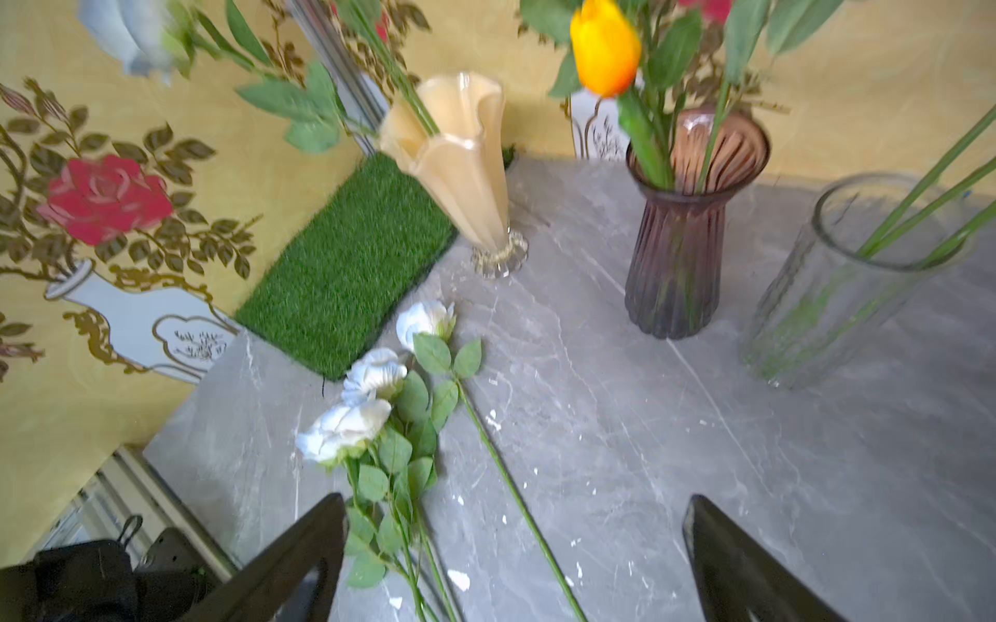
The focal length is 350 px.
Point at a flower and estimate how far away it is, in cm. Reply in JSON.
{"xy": [603, 35], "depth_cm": 17.4}
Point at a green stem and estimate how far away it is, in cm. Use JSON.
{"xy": [493, 450], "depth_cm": 39.9}
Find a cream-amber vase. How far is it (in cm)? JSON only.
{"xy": [454, 163], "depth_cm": 34.6}
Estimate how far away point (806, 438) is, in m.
0.335
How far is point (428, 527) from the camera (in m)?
0.383
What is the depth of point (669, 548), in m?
0.322
